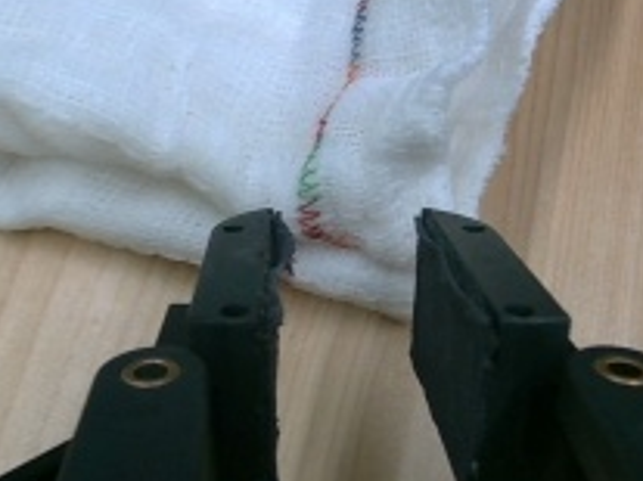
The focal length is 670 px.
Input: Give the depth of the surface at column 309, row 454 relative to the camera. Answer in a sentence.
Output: The surface at column 309, row 454 has a depth from the camera of 5 inches.
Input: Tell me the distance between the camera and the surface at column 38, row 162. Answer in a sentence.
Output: The scene depth at the surface at column 38, row 162 is 6 inches.
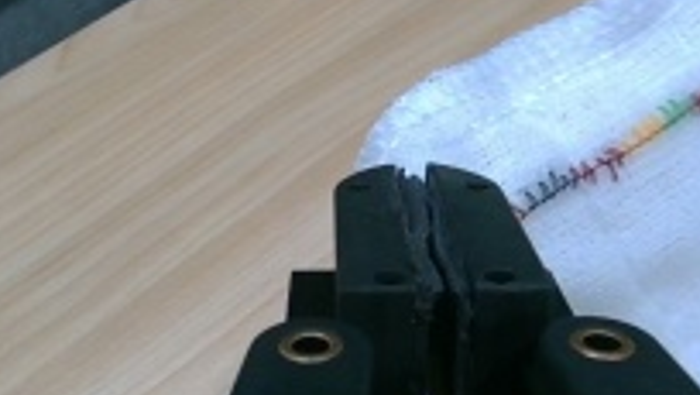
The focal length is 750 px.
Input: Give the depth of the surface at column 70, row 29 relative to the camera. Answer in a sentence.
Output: The surface at column 70, row 29 has a depth from the camera of 58 inches.
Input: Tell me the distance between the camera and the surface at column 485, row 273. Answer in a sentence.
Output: The scene depth at the surface at column 485, row 273 is 3 inches.
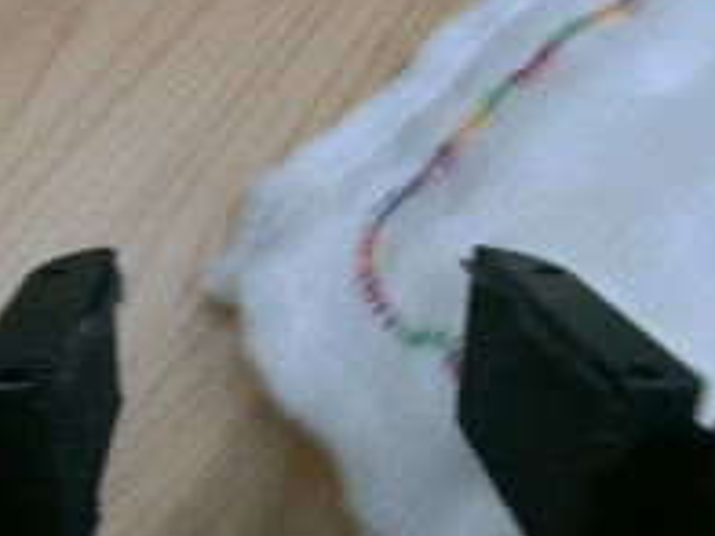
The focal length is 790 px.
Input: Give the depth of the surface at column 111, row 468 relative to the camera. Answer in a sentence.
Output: The surface at column 111, row 468 has a depth from the camera of 5 inches.
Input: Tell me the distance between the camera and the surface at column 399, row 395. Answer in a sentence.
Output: The scene depth at the surface at column 399, row 395 is 5 inches.
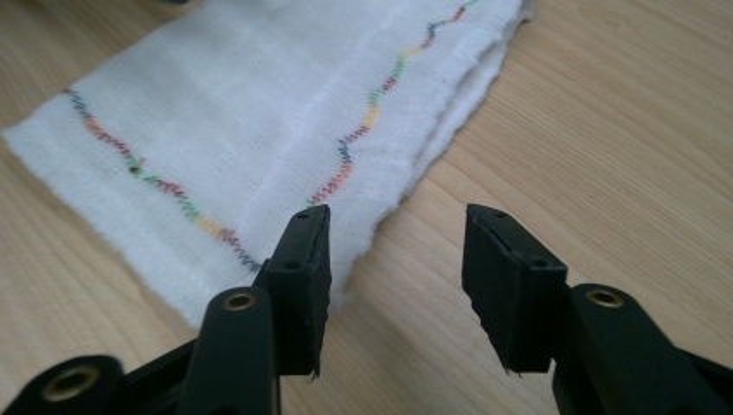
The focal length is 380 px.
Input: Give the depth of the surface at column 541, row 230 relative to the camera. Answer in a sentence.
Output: The surface at column 541, row 230 has a depth from the camera of 6 inches.
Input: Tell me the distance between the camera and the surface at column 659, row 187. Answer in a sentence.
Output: The scene depth at the surface at column 659, row 187 is 7 inches.
